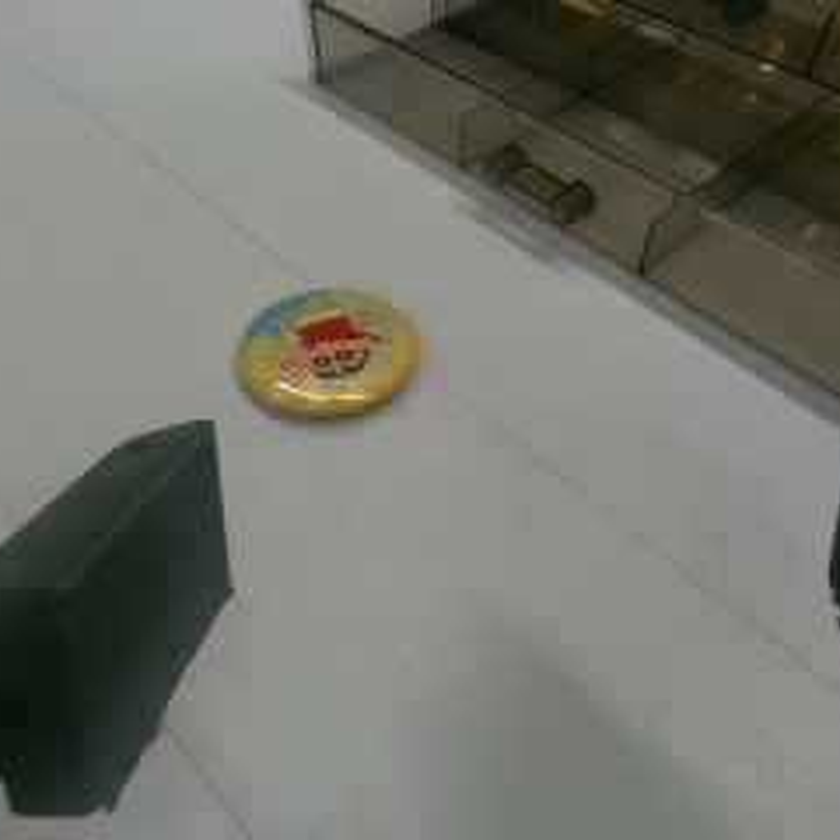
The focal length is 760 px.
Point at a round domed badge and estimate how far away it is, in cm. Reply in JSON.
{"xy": [330, 344], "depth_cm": 18.6}
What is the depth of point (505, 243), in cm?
22.5
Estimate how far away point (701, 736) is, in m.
0.140
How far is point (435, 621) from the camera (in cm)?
15.1
